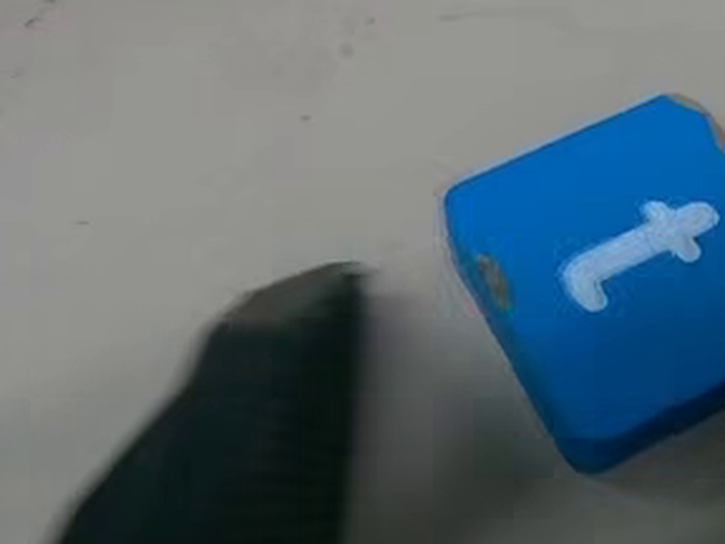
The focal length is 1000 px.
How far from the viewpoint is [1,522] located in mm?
96

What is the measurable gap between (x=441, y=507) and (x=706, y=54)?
0.198 ft

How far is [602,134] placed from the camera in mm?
103

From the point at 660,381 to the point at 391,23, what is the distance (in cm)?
5.7

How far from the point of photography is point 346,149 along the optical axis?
0.11m

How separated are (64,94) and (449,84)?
46mm

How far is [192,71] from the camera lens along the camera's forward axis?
0.12 meters

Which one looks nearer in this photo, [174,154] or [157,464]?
[157,464]

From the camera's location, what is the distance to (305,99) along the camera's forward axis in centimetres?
11.7

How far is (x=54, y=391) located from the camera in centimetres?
10.2

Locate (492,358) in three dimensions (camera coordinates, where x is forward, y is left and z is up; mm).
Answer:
(98, -13, -9)

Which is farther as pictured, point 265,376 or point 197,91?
point 197,91

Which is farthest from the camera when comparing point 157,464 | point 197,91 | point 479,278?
point 197,91

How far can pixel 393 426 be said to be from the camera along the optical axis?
9.5 centimetres

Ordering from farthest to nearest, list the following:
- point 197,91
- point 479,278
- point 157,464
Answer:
point 197,91
point 479,278
point 157,464

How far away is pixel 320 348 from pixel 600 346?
0.084ft

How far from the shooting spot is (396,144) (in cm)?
11.1

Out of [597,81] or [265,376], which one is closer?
[265,376]

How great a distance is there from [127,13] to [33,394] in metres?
0.05

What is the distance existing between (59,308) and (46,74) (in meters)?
0.03

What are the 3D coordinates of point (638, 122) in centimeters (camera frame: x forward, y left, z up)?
(10.2, -2.9, 1.6)

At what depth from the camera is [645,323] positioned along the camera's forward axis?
92mm

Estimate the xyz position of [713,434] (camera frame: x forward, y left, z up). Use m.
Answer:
(0.091, -0.033, -0.015)
